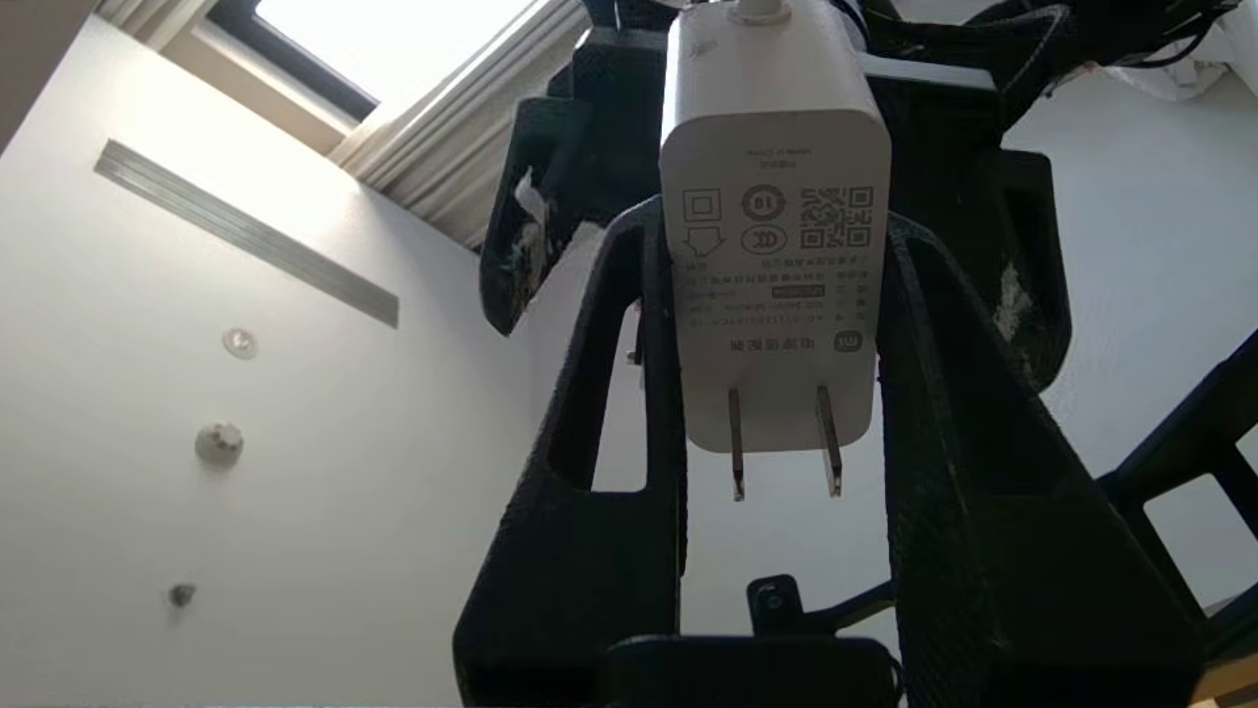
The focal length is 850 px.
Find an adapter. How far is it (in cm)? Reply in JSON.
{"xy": [778, 143], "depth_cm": 10.8}
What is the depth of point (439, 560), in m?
2.07
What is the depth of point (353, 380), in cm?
216.6
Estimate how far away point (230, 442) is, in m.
1.78
